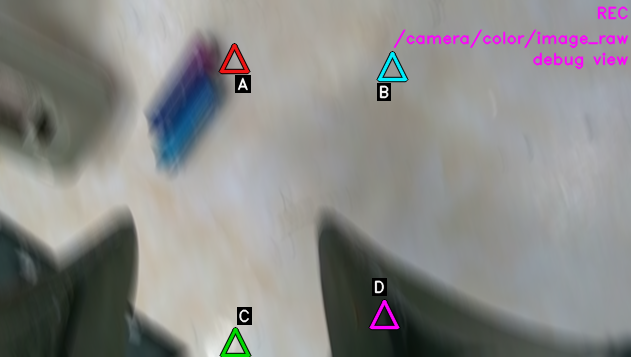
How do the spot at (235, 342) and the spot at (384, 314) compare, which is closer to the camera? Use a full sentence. Checking the spot at (235, 342) against the spot at (384, 314), the one with less depth is the spot at (384, 314).
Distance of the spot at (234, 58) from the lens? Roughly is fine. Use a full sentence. From the viewpoint of this photo, the spot at (234, 58) is 20 cm away.
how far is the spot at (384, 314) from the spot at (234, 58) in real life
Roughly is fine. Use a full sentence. The actual distance between the spot at (234, 58) and the spot at (384, 314) is close to 14 cm.
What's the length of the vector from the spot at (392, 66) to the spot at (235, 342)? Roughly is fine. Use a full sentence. The 3D distance between the spot at (392, 66) and the spot at (235, 342) comes to 14 cm.
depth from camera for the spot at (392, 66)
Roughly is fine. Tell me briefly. The spot at (392, 66) sits 19 cm from the camera.
